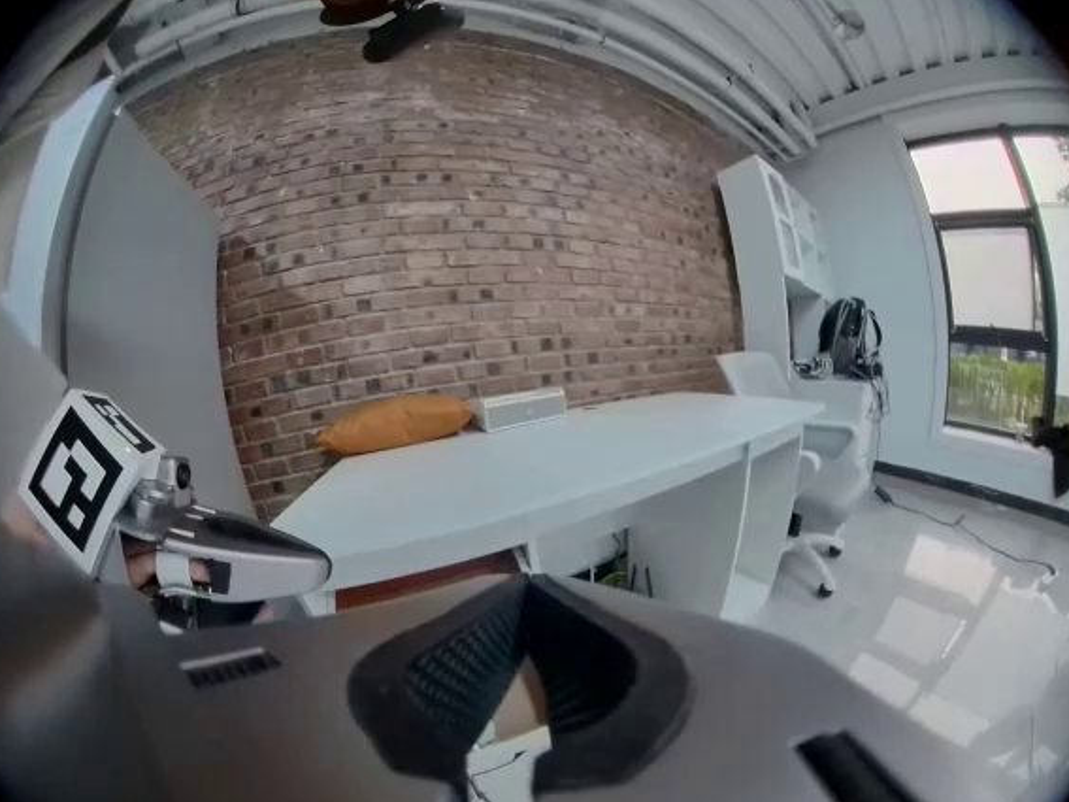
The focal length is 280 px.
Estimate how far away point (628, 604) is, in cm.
8.3
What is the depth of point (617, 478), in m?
0.35
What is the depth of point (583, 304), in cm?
94.3
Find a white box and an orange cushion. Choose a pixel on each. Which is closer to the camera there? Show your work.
White box: pixel (494, 414), depth ≈ 70.9 cm
Orange cushion: pixel (406, 419), depth ≈ 64.0 cm
Comparison: 64.0 < 70.9
Answer: orange cushion
